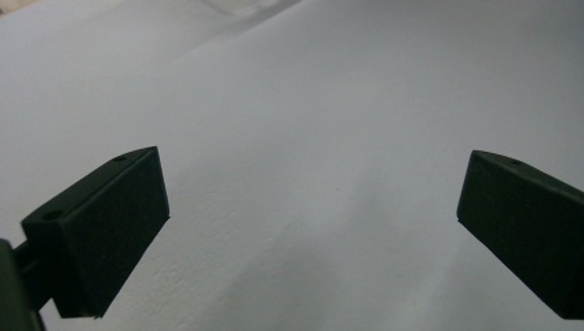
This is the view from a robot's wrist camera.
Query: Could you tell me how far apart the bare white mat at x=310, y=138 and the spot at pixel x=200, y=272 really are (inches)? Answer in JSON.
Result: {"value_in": 3.8}
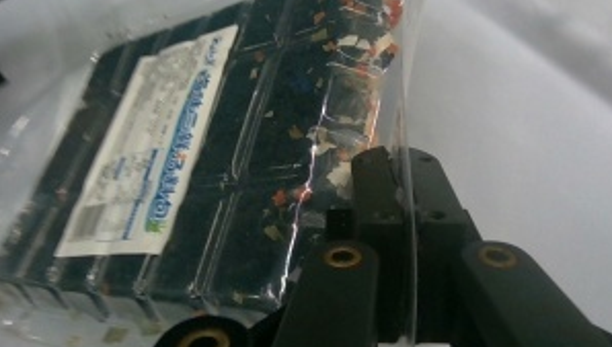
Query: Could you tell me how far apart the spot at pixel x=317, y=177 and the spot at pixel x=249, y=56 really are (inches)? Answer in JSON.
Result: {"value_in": 2.9}
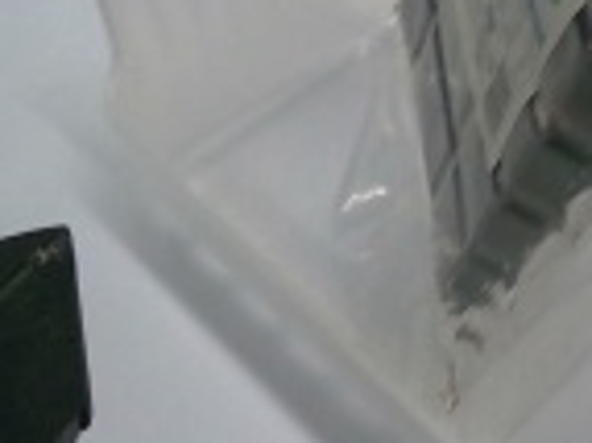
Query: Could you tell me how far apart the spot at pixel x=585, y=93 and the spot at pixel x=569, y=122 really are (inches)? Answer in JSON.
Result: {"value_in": 0.4}
